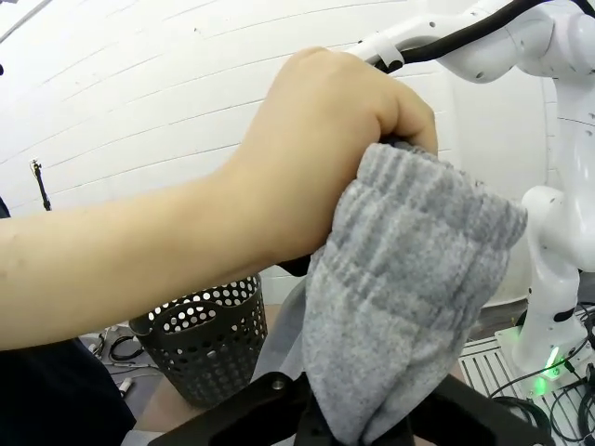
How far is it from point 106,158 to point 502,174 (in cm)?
214.4

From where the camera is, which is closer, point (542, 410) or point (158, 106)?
point (542, 410)

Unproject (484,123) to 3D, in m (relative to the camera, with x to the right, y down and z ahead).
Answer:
(0.891, -0.492, 1.360)

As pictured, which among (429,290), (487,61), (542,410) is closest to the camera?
(429,290)

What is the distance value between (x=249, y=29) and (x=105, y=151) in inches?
41.63

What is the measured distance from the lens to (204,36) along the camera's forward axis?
1.423 m

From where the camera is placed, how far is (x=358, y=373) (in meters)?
0.075

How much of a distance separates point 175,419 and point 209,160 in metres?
1.370

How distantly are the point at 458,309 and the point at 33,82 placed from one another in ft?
8.131

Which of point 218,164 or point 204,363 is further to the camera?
point 218,164

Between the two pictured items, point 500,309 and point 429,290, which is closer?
point 429,290

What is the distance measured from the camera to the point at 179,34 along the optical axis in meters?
1.423

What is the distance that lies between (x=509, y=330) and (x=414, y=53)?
70.6 centimetres

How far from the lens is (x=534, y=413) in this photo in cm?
45.5

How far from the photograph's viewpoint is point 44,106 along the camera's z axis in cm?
160.4

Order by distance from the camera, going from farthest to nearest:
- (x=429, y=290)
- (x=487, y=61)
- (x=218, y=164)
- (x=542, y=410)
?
(x=218, y=164) → (x=542, y=410) → (x=487, y=61) → (x=429, y=290)

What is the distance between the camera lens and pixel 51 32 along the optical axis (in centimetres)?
141.9

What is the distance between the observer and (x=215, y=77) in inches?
59.20

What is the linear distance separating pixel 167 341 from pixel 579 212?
65.7cm

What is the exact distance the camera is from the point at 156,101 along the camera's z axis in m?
1.566

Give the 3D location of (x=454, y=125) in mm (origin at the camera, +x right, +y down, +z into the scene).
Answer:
(752, -483, 1429)

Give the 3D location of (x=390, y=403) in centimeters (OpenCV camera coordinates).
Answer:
(2.4, 4.5, 7.5)

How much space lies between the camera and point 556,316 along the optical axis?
49.8 cm
